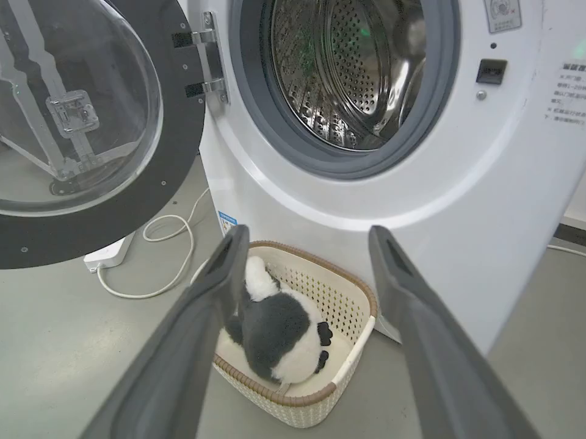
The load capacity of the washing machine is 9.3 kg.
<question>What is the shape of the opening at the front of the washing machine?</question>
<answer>The opening is round.</answer>
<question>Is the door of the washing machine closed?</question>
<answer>No, it is not.</answer>
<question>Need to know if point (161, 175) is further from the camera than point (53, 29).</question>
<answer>Yes</answer>
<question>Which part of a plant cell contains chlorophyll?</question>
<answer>The chloroplast</answer>
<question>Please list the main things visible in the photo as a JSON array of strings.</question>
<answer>["washing machine", "open round door", "metal drum", "basket", "black and white plush toy", "white power strip", "white cable", "floor", "gripper fingers"]</answer>
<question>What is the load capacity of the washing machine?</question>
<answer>9.3 kg</answer>
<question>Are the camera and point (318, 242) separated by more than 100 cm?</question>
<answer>No</answer>
